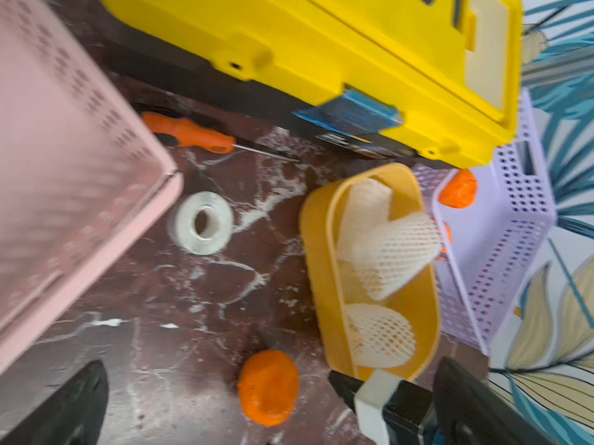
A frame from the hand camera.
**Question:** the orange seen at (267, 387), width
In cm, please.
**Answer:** around 6.2 centimeters

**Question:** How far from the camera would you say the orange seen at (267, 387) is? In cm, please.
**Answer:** around 32.0 centimeters

